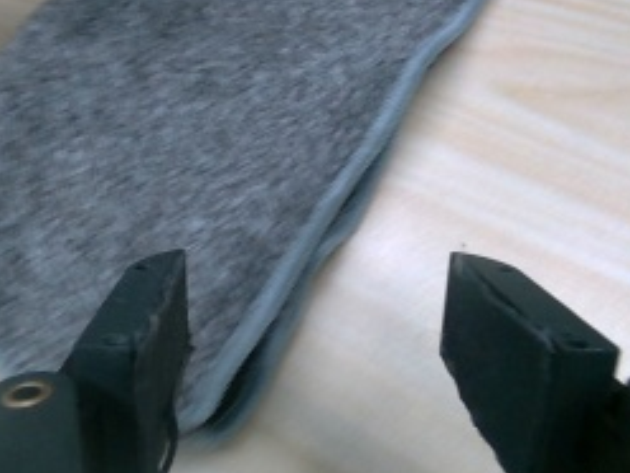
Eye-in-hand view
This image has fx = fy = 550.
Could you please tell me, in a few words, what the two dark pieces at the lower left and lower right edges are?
The gripper's fingers

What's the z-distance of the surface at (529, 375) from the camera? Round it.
Roughly 8 cm.

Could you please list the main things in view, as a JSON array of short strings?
["grey fabric item with edging", "pale wood-grain surface", "two dark gripper fingers"]

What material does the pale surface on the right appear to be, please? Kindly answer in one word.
Wood

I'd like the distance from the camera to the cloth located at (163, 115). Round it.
Roughly 19 cm.

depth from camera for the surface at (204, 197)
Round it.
Roughly 17 cm.

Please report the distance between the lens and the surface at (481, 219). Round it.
Roughly 17 cm.

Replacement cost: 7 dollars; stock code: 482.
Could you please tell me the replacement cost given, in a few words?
7 dollars

